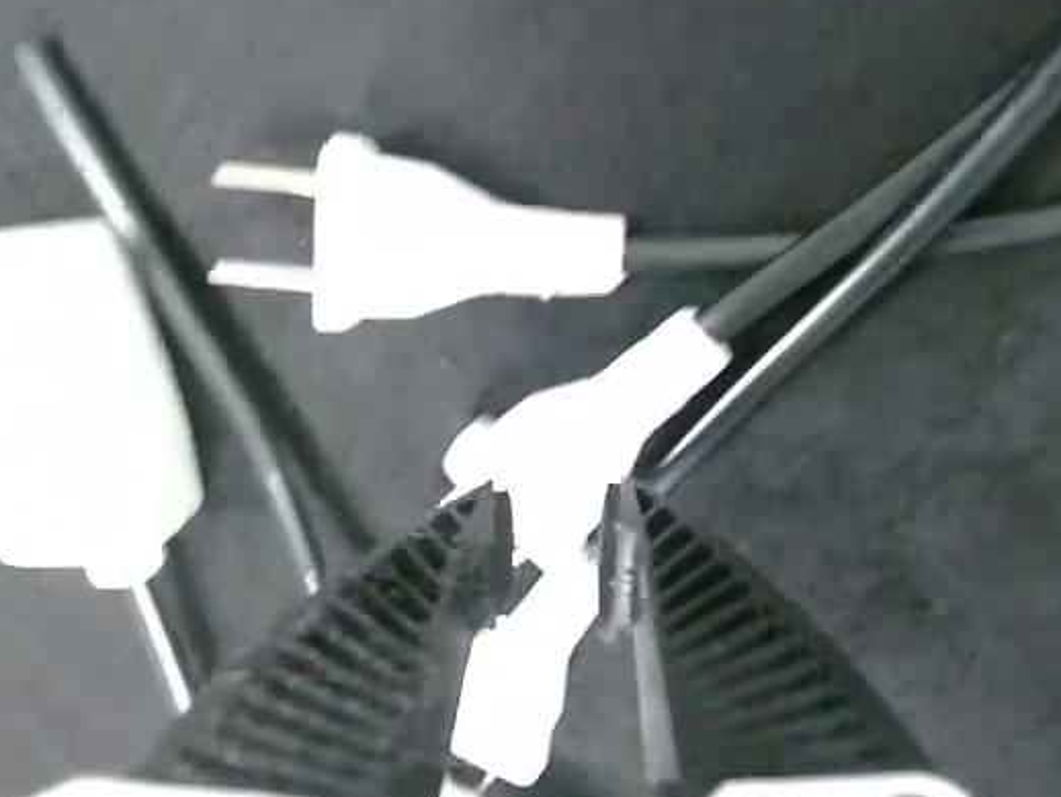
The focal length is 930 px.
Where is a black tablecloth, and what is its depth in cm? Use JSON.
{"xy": [998, 525], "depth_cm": 12.9}
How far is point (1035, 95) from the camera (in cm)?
10.9
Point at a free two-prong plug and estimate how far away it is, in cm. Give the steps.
Pixel: (425, 238)
Edge pixels: (404, 156), (426, 315)
Apparent size = sqrt((426 - 404)^2 + (315 - 156)^2) = 161 px
Real size ≈ 2.2 cm
Distance from the camera = focal length * real size / apparent size = 930 * 2.2 / 161 = 12.7 cm
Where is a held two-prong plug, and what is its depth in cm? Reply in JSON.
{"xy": [558, 447], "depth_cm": 13.0}
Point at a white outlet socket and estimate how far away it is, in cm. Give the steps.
Pixel: (50, 402)
Edge pixels: (34, 227), (80, 568)
Apparent size = sqrt((80 - 34)^2 + (568 - 227)^2) = 344 px
Real size ≈ 5.3 cm
Distance from the camera = focal length * real size / apparent size = 930 * 5.3 / 344 = 14.3 cm
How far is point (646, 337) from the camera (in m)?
0.129
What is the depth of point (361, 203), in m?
0.122
